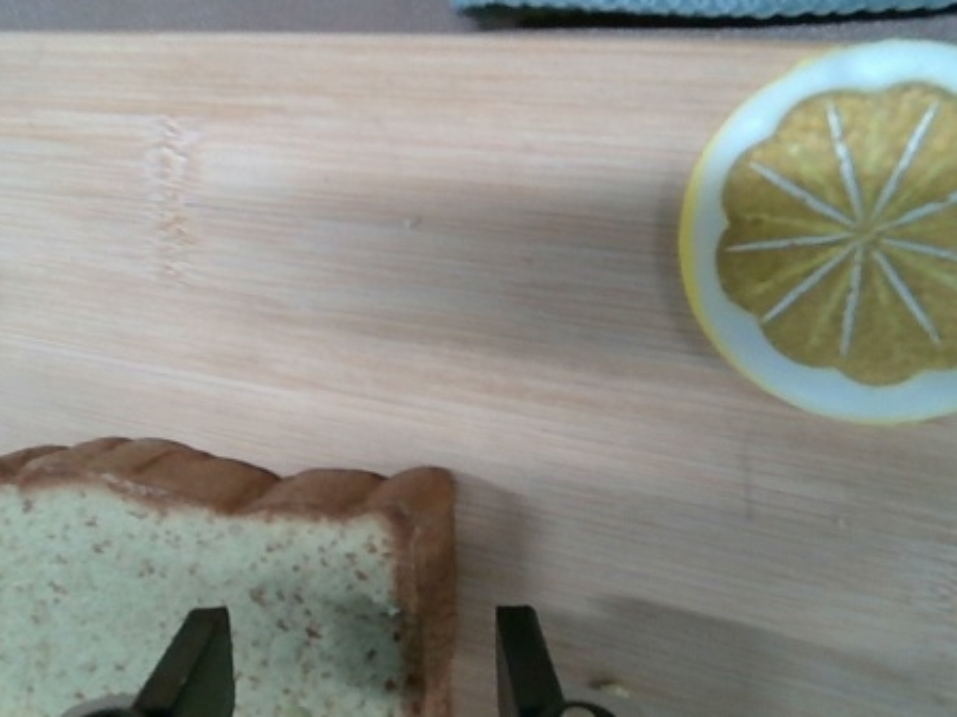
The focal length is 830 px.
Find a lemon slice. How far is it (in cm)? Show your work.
Position in the image: (889, 231)
Edges: (887, 41), (887, 421)
Size in the image = 421 - 41 = 380 px
Real size ≈ 5.8 cm
Distance = focal length · real size / size in the image = 830 · 5.8 / 380 = 12.7 cm
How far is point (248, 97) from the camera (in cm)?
16.7
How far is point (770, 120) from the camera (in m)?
0.13
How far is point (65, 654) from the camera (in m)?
0.20
